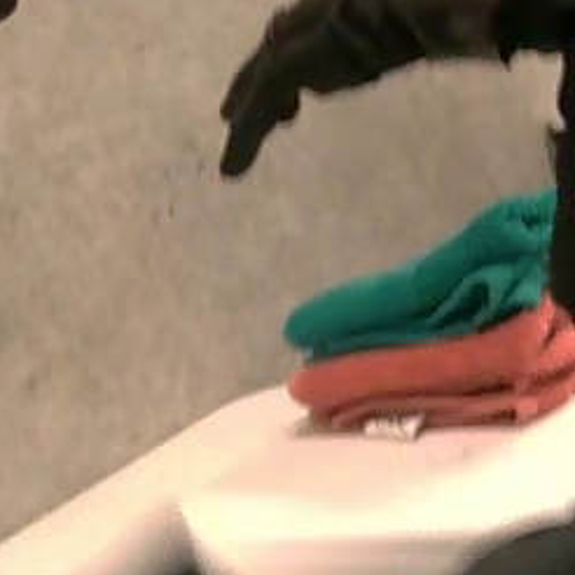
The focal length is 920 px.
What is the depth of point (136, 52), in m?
0.972
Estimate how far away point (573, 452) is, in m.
0.481
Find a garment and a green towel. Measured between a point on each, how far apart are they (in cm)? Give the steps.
Garment: at (506, 375), depth ≈ 54.3 cm
Green towel: at (485, 276), depth ≈ 54.5 cm
Offset across the image ≈ 5.9 cm
Depth offset = 54.5 − 54.3 = 0.2 cm
Straight-line distance = √(offset across the image² + depth offset²) = √(5.9² + 0.2²) = 5.9 cm
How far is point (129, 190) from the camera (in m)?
0.922
